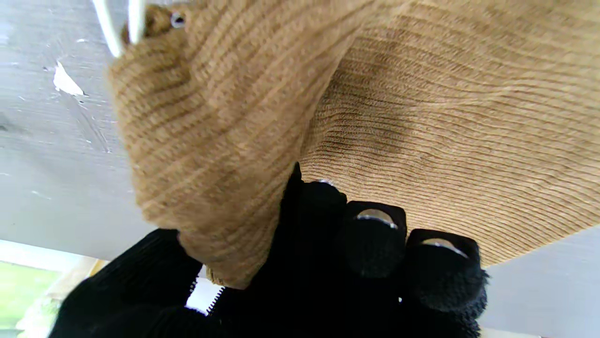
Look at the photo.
- For the brown drawstring bag near (422,117) and the spot at (403,45), which is farther from the camera? Tell me briefly.
- The brown drawstring bag near (422,117) lies farther out.
- For the spot at (106,182) and the spot at (484,162), which is farther from the camera? Tell me briefly.
- The spot at (106,182) lies farther out.
- For the spot at (516,167) and the spot at (512,243), which is farther from the camera? Tell me briefly.
- The spot at (512,243) lies farther out.
- For the spot at (412,93) and the spot at (379,178), which is farther from the camera? Tell me briefly.
- The spot at (379,178) lies farther out.
